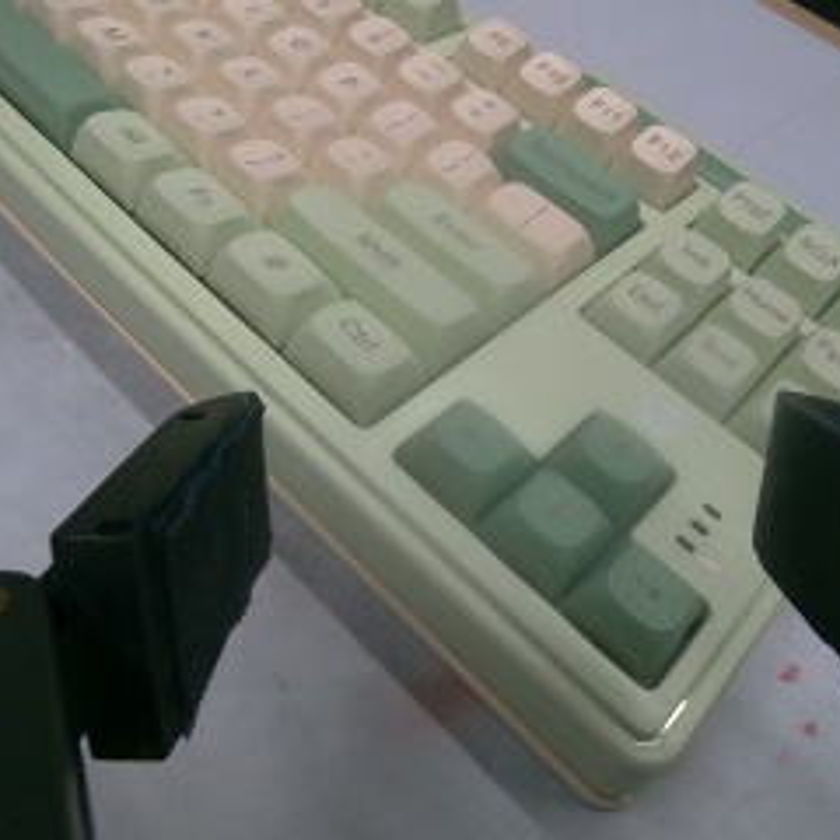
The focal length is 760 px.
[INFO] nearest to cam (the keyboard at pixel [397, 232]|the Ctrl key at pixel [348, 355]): the Ctrl key
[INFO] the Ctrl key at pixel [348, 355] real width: 2 centimeters
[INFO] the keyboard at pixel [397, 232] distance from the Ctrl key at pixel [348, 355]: 4 centimeters
